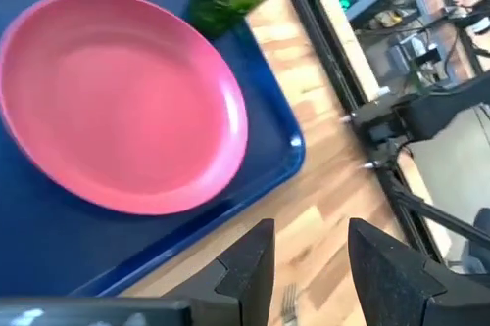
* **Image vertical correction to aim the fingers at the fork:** down
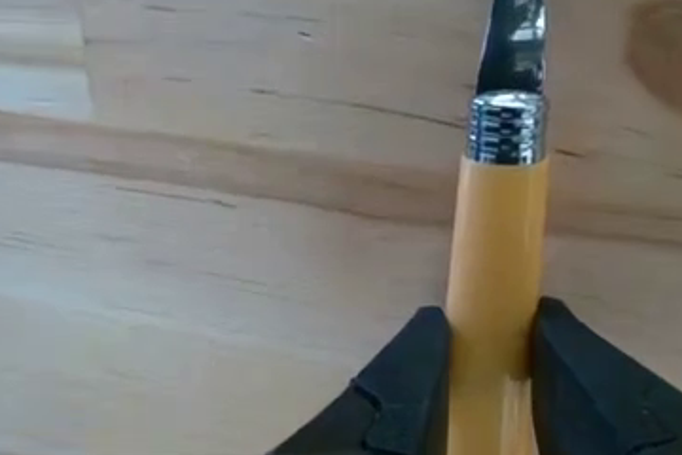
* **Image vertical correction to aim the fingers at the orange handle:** up
